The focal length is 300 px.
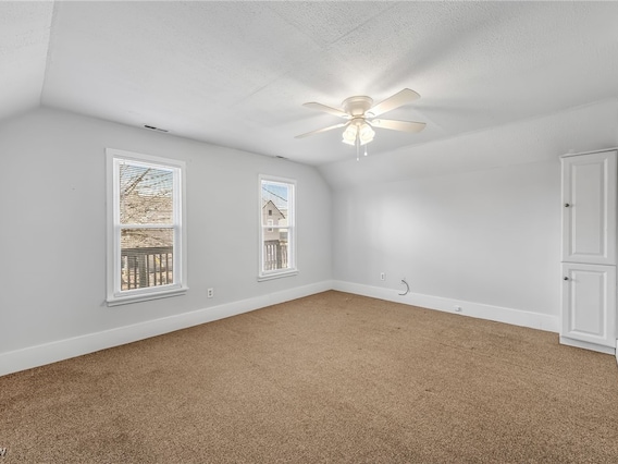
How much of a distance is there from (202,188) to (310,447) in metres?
3.26

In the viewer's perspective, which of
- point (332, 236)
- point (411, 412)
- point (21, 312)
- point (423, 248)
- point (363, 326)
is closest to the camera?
point (411, 412)

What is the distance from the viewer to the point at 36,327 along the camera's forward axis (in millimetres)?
2682

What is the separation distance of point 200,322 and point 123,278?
1141 mm

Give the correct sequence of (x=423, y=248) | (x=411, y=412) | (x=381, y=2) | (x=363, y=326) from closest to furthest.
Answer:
(x=381, y=2)
(x=411, y=412)
(x=363, y=326)
(x=423, y=248)

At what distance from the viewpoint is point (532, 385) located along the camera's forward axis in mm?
2553

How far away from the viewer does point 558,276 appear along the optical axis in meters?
3.87

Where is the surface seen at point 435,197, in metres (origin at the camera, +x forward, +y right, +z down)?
(4.84, 1.99, -0.54)

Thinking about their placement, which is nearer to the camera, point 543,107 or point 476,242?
point 543,107

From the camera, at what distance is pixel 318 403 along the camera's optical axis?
2221mm

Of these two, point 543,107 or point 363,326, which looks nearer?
point 543,107

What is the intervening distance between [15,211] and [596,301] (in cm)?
575

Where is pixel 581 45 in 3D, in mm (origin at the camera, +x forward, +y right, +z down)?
(2018, 1743, -1199)

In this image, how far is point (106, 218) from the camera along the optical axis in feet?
10.3

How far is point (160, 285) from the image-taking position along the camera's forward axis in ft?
11.9

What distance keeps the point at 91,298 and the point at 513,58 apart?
4249 millimetres

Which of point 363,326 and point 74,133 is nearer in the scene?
point 74,133

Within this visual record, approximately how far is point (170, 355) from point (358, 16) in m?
3.26

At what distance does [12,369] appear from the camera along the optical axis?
100 inches

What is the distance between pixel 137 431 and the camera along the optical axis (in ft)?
6.09

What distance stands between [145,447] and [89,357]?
5.48ft

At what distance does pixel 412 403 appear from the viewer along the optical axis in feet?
7.38

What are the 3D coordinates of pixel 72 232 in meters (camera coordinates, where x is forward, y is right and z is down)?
(2.91, -2.41, 0.01)
